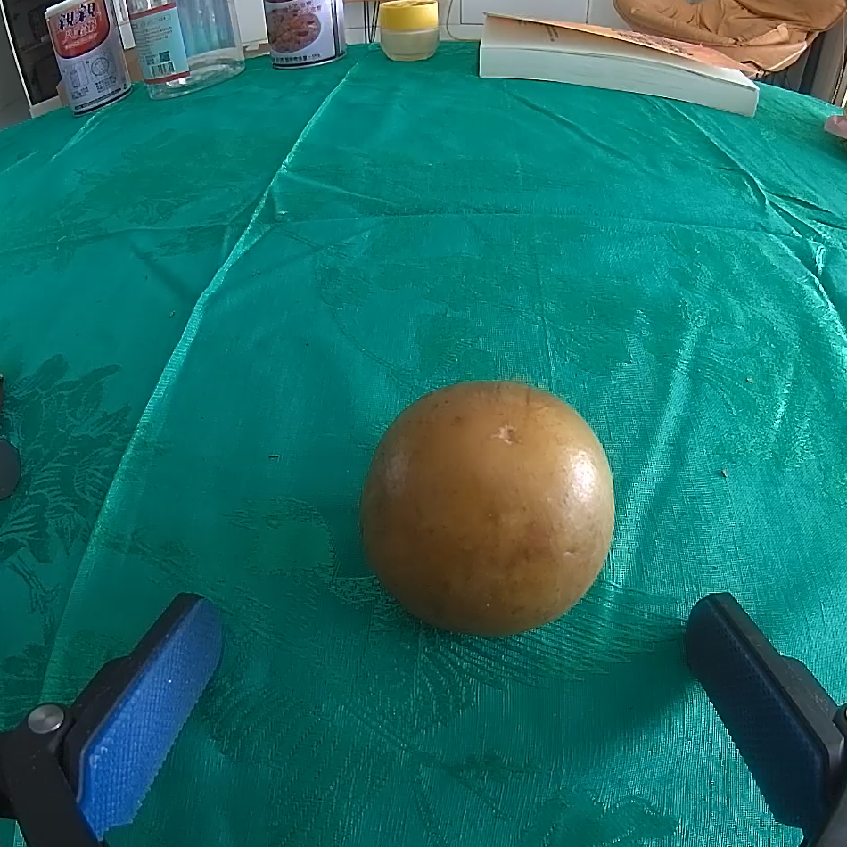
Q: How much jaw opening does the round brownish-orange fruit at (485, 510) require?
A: 4.4 centimetres.
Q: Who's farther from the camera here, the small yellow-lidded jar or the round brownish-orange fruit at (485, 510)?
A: The small yellow-lidded jar.
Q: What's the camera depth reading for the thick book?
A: 30.0 centimetres.
